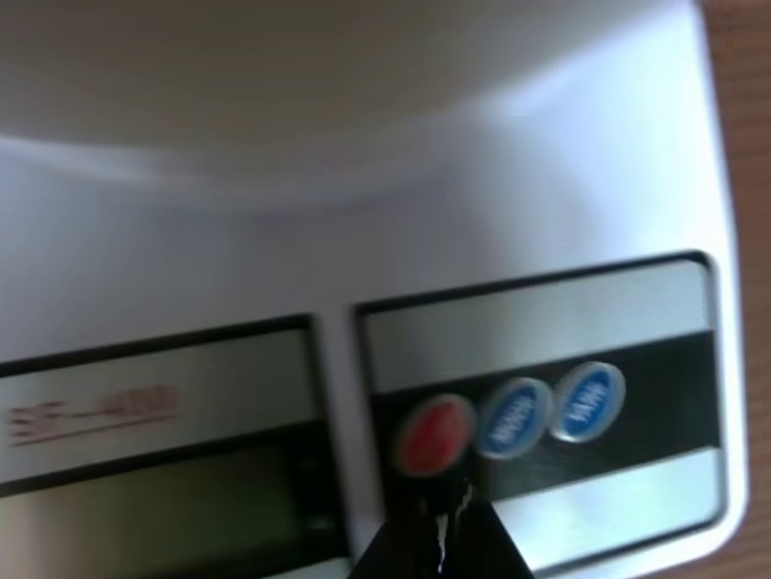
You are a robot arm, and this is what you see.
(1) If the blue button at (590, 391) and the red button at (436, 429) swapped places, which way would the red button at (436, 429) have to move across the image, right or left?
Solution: right
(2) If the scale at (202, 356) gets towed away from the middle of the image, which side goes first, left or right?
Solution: left
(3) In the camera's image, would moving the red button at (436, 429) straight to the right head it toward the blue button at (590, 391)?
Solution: yes
